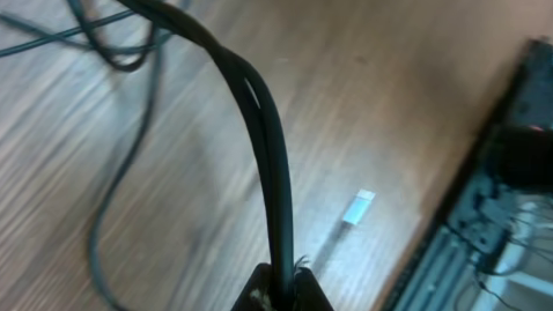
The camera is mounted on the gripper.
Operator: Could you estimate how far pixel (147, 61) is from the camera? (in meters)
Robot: 0.299 m.
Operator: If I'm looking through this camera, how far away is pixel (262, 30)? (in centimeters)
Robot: Estimated at 32.7 cm.
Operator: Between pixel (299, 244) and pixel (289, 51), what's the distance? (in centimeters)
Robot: approx 17.7 cm
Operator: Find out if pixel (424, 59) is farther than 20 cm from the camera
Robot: yes
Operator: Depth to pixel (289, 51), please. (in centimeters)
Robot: Pixel (289, 51) sits about 33.6 cm away.
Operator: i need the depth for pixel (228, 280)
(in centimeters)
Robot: It's roughly 33.0 cm from the lens.
